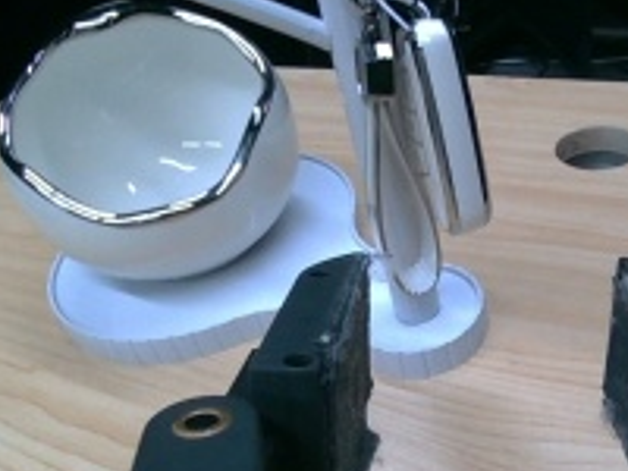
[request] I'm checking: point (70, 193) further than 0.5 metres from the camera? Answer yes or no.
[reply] No
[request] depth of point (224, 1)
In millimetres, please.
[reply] 213 millimetres
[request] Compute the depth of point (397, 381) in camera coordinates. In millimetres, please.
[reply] 279 millimetres
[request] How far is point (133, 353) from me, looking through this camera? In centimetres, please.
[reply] 33.2 centimetres
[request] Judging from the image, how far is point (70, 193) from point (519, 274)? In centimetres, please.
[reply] 21.8 centimetres
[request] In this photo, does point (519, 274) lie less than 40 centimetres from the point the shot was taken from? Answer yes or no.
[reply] Yes
